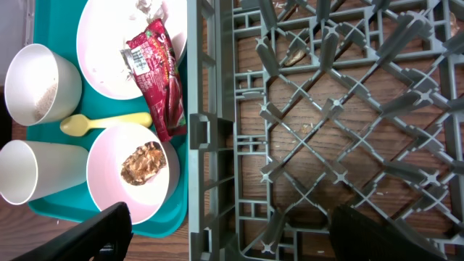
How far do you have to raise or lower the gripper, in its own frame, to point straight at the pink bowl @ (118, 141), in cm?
7.0 cm down
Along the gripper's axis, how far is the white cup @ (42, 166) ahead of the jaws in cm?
about 15.6 cm
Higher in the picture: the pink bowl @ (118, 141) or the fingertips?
the pink bowl @ (118, 141)
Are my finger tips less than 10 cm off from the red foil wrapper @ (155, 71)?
nope
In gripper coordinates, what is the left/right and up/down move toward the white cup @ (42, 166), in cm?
22.0 cm to the left, then 8.1 cm down
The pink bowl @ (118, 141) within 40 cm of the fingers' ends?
yep
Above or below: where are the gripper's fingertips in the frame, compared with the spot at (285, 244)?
above
